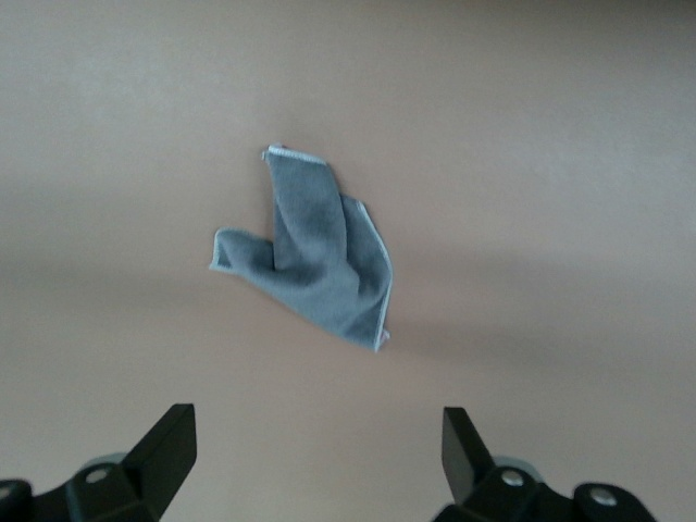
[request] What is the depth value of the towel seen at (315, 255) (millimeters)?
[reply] Its depth is about 417 mm.
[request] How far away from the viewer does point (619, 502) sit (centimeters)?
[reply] Close to 9.2 cm.
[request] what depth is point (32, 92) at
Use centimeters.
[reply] Roughly 42.0 cm.
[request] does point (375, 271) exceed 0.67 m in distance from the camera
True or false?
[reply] False
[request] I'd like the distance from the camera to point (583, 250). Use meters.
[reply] About 0.465 m.
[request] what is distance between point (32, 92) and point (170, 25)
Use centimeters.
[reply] The distance is about 15.7 cm.
